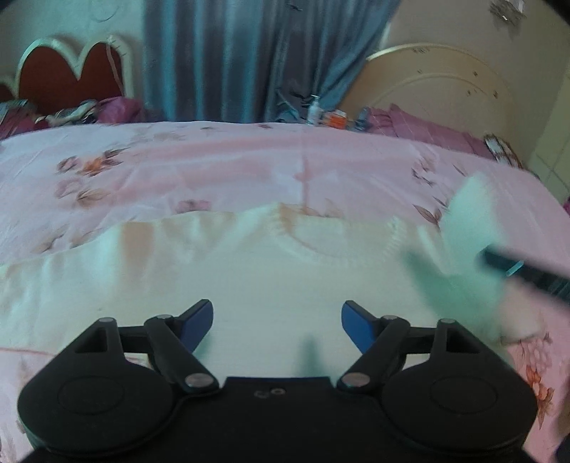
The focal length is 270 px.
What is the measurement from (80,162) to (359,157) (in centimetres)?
46.4

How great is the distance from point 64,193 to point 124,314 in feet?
0.74

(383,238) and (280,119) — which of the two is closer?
(383,238)

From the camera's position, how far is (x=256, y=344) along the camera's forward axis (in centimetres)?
19.7

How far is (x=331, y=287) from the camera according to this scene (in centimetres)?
24.3

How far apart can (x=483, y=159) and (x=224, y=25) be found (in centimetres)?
131.3

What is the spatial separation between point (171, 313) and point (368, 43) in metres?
1.53

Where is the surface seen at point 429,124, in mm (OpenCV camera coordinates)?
(966, -756, 1387)

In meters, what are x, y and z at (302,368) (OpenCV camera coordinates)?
(0.018, 0.099, 0.188)

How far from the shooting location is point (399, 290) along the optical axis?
248mm

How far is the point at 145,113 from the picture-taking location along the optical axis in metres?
1.30

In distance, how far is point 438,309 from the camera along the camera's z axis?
236mm

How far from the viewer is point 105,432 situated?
0.04 metres

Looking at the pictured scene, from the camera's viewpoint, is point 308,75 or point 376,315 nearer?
point 376,315

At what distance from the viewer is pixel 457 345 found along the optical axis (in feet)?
0.25

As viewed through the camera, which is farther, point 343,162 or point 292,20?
point 292,20

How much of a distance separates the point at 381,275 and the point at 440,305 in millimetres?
76

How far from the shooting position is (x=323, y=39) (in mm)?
1096

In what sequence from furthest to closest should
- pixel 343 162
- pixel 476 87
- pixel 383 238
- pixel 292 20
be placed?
pixel 476 87 → pixel 292 20 → pixel 343 162 → pixel 383 238

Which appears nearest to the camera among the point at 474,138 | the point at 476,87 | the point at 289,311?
the point at 289,311

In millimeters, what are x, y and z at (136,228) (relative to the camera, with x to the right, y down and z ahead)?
(-155, -14, 257)

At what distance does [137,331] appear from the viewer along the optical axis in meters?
0.09

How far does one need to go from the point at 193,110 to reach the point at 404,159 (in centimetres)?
129.9
